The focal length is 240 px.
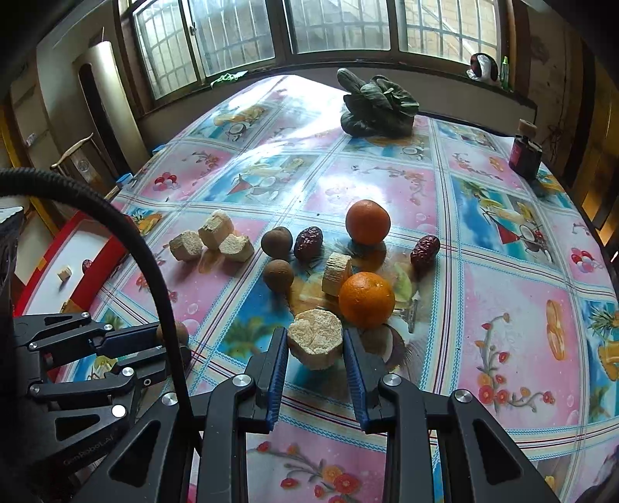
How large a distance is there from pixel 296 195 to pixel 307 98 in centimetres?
34.0

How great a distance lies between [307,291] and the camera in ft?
0.549

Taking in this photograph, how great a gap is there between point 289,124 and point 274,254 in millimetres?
327

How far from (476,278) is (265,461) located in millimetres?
190

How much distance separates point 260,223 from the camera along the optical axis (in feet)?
0.721

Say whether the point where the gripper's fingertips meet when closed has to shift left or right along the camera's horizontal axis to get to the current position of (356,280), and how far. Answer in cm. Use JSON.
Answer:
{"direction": "right", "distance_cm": 2.5}

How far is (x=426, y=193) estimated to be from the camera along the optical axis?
22.3 centimetres

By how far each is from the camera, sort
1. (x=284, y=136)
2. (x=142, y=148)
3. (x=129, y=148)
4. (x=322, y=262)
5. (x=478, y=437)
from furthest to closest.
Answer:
(x=142, y=148) > (x=129, y=148) > (x=284, y=136) > (x=322, y=262) > (x=478, y=437)

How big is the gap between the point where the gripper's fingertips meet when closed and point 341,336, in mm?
20

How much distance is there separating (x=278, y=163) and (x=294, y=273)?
0.197m

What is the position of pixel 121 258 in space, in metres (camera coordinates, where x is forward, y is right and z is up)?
(0.226, -0.235, 0.021)

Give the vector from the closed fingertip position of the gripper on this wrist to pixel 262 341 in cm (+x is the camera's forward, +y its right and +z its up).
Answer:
(1.9, -3.3, -0.6)

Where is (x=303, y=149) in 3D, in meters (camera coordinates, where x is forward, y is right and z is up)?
(0.318, -0.012, 0.185)

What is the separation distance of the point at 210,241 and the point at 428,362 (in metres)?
0.193

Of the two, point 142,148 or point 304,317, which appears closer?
point 304,317

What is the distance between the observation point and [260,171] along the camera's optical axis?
290 mm

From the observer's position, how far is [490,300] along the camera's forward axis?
0.140m

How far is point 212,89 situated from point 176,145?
1.233m

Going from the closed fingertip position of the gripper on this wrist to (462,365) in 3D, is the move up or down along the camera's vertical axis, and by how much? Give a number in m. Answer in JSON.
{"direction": "down", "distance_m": 0.019}

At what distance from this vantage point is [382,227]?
167 millimetres

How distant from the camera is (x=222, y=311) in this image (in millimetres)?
165

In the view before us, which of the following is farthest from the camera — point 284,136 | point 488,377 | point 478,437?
point 284,136

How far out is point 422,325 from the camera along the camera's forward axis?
140mm

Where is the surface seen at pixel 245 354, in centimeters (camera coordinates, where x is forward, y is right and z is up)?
(14.3, -4.3, -5.1)

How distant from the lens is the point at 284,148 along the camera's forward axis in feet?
1.092

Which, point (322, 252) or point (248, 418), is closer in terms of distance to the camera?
point (248, 418)

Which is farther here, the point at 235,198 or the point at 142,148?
the point at 142,148
